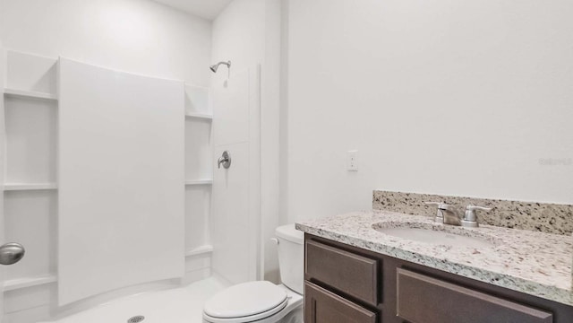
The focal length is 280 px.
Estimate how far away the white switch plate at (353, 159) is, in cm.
149.3
